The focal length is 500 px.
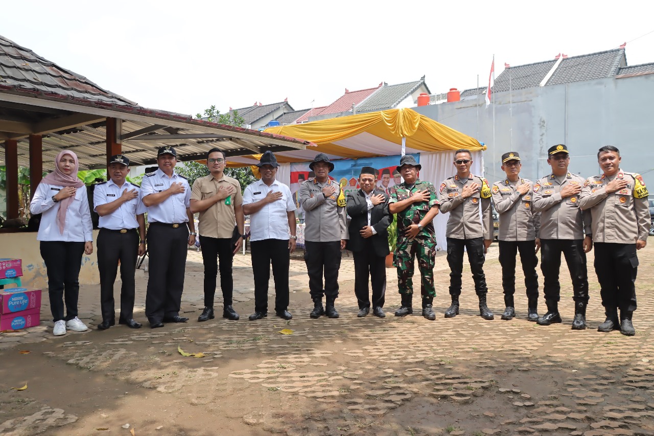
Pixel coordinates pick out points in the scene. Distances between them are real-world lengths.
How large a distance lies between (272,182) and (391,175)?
7.44m

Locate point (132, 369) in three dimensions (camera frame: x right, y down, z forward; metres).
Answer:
(-1.36, 1.06, 3.50)

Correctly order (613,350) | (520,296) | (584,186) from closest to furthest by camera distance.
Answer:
1. (613,350)
2. (584,186)
3. (520,296)

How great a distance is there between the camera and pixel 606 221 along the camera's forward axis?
14.4ft

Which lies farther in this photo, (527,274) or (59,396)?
(527,274)

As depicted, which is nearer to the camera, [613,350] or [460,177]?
[613,350]

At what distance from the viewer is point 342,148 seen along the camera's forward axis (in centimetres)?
1192

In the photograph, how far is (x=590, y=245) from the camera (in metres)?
4.56

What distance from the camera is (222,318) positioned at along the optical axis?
5215mm

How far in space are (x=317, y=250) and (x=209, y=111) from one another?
10.5 meters

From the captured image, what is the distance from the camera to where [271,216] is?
503 centimetres

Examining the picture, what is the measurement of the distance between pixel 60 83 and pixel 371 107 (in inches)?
885

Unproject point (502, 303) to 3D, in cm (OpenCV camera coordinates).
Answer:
(213, 104, 605)

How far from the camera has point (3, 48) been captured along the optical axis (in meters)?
6.48

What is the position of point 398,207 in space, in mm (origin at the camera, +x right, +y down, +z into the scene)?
(721, -109, 5055)

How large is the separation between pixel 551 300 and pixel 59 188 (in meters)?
4.75

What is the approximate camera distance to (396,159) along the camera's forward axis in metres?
12.3

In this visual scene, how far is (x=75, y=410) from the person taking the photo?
2.80 m

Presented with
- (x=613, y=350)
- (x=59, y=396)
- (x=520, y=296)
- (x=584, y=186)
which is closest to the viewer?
(x=59, y=396)

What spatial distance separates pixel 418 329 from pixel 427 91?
27.0m

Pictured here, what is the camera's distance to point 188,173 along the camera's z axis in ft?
49.8

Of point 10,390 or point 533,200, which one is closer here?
point 10,390

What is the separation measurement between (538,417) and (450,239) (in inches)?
106
